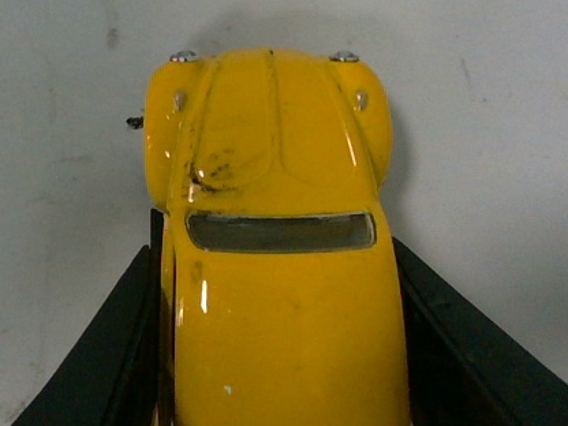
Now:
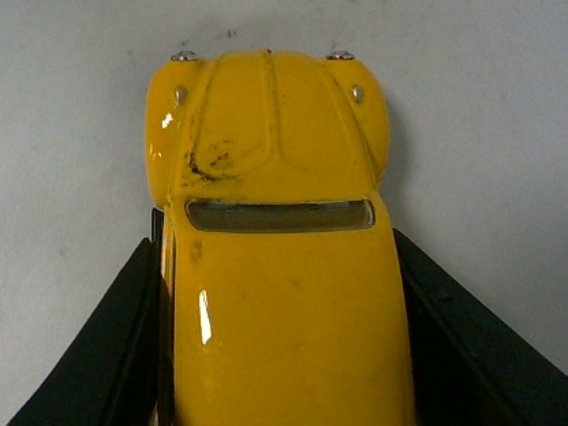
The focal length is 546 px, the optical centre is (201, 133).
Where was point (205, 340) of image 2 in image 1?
moved
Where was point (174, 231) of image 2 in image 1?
moved
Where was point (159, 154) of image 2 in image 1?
moved
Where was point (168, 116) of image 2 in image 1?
moved
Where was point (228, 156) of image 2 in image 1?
moved
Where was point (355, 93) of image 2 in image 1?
moved
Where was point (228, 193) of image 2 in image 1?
moved
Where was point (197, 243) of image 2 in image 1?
moved
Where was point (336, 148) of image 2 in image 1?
moved
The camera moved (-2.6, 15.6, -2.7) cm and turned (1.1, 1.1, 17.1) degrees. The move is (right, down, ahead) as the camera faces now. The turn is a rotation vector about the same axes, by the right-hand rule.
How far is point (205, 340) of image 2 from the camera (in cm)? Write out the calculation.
Same point in image 1: it moved, so can't triangulate
Estimated depth ~ 7.7 cm
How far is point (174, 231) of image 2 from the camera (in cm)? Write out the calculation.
Same point in image 1: it moved, so can't triangulate
Estimated depth ~ 8.5 cm
